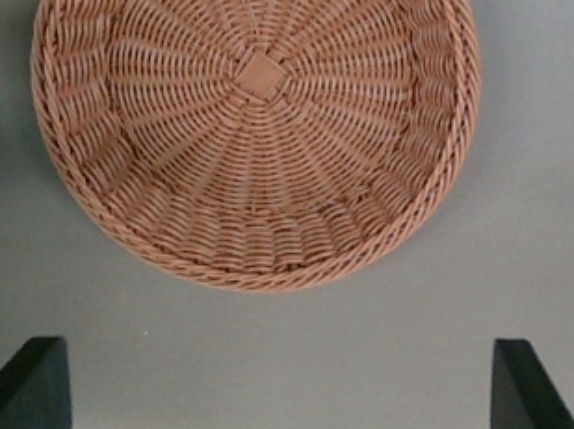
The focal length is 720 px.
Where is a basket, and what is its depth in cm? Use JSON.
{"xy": [257, 45], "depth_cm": 50.5}
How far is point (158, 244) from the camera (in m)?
0.503
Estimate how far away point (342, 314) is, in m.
0.575
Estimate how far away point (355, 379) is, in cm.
59.1
